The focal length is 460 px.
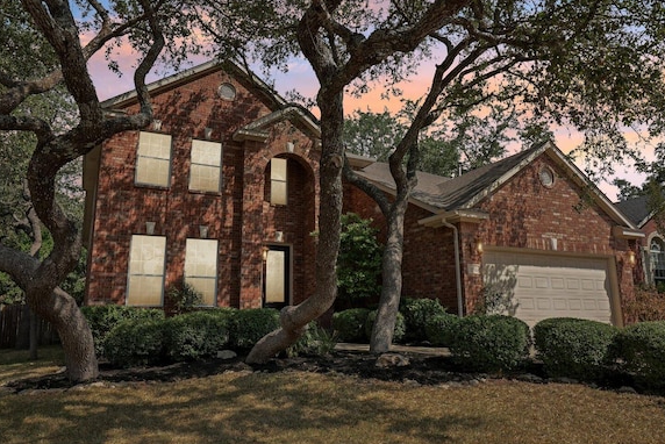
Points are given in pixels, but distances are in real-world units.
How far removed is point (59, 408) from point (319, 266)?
411 centimetres

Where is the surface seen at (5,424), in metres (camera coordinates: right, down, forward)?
(-4.08, 2.53, 5.71)

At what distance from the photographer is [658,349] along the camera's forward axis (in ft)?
22.8

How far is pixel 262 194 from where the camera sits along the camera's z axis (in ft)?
49.7

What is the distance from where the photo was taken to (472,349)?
27.0ft

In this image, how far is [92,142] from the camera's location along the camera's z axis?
673 cm

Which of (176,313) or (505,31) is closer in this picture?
(505,31)

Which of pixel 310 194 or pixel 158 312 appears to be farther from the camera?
pixel 310 194

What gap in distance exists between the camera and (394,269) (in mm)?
11047

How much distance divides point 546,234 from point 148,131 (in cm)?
1288

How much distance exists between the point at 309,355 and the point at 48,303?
497 centimetres

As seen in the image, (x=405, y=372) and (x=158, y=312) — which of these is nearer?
(x=405, y=372)

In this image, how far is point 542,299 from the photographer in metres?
14.0

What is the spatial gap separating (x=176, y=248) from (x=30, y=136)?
8737 mm

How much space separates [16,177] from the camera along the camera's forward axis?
830 inches

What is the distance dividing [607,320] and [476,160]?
20.3 m

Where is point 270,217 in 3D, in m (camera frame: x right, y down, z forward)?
(-2.09, -0.14, 15.42)

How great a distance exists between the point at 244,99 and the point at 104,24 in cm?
584

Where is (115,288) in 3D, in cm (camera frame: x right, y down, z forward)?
(-613, 189, 1298)

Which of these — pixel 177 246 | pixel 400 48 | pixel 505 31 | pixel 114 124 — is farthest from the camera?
pixel 177 246

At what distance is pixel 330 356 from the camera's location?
32.1 feet

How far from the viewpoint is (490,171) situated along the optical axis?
1619 cm

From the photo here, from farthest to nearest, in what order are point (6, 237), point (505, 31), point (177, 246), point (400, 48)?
point (6, 237)
point (177, 246)
point (505, 31)
point (400, 48)
